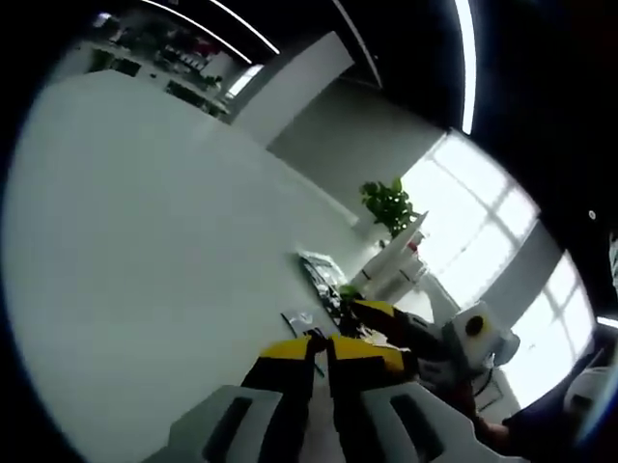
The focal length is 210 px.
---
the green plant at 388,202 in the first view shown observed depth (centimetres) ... 98.9
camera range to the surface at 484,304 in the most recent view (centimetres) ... 16.3
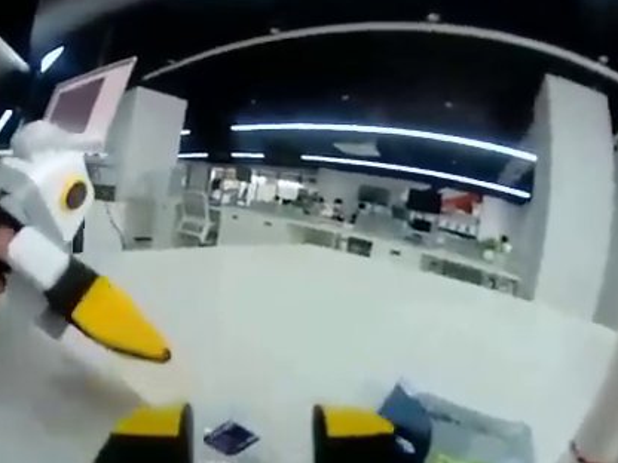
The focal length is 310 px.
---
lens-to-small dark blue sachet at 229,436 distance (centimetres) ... 13.0
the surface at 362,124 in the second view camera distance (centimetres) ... 494.5
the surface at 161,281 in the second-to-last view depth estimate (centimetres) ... 10.1
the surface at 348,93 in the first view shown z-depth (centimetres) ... 290.0
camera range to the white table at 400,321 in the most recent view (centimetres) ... 39.2
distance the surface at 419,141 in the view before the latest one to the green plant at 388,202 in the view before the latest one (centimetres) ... 206.6
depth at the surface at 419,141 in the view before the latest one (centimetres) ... 231.9
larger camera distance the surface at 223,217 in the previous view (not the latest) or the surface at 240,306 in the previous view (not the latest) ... surface at 223,217 in the previous view (not the latest)
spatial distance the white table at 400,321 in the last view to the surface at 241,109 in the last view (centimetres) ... 551.6
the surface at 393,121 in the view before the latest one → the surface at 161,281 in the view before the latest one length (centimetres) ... 324.4
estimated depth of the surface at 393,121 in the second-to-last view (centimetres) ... 249.9
